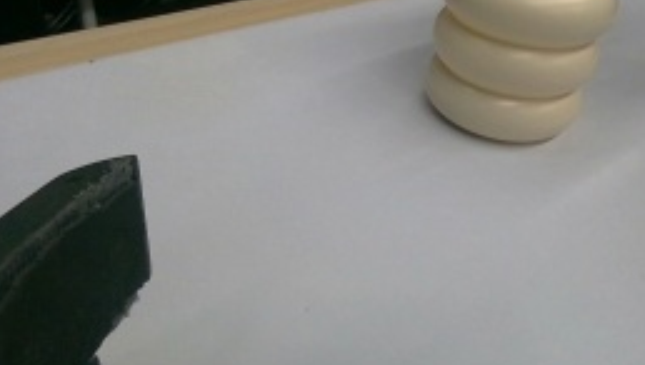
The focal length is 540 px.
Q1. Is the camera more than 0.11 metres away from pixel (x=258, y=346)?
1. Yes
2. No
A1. 1

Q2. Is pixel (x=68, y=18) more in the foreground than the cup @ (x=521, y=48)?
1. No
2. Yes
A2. 1

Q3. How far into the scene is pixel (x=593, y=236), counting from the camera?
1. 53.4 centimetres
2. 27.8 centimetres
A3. 2

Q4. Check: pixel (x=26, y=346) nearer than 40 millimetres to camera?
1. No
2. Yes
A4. 1

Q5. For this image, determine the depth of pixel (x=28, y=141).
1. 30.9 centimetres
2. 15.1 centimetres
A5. 1

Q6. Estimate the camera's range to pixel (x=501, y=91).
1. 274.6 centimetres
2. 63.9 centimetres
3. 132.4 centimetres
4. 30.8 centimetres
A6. 4

